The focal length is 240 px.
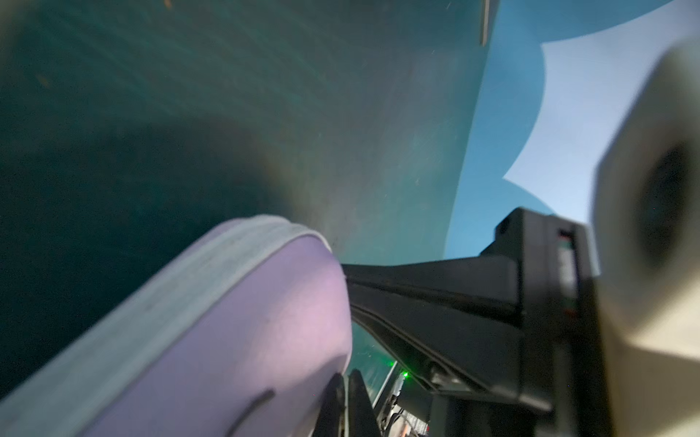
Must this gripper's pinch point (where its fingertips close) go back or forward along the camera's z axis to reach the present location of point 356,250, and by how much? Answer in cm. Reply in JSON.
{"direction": "forward", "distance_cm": 6.5}

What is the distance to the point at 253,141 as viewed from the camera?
0.07 meters

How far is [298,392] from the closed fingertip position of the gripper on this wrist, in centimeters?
2.5

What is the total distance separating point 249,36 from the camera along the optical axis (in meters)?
0.07

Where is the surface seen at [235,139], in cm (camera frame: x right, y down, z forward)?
(-3.2, -2.5, 7.0)

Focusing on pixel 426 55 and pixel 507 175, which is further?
pixel 507 175

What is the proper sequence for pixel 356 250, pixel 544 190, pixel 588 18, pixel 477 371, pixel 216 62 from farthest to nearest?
1. pixel 544 190
2. pixel 588 18
3. pixel 356 250
4. pixel 477 371
5. pixel 216 62

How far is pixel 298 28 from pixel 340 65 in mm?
25

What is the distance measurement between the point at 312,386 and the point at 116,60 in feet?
0.30

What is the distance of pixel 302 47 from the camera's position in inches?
3.17

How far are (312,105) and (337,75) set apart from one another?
1.8 cm

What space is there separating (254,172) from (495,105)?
521 millimetres

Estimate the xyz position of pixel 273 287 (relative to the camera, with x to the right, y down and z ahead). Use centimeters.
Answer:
(-2.0, 1.4, 6.7)

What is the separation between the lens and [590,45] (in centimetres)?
38.0

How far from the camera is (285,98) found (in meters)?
0.08

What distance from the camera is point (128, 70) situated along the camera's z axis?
4.8 cm

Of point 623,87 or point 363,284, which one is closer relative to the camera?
point 363,284

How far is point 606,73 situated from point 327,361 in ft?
1.91

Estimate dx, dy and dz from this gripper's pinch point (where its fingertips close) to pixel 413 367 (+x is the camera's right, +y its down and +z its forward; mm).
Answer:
(30, 6, 13)

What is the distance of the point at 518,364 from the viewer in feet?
0.27

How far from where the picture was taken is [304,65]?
0.08 m

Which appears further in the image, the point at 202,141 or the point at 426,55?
the point at 426,55

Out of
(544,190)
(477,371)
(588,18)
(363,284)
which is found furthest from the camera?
(544,190)

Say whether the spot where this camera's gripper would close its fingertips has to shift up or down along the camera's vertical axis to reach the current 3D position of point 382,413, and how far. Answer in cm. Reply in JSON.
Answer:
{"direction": "down", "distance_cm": 22.7}

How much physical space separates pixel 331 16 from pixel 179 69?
6.0cm

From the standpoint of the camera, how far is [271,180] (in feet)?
0.28

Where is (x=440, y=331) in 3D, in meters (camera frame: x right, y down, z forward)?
(0.035, 0.034, 0.090)
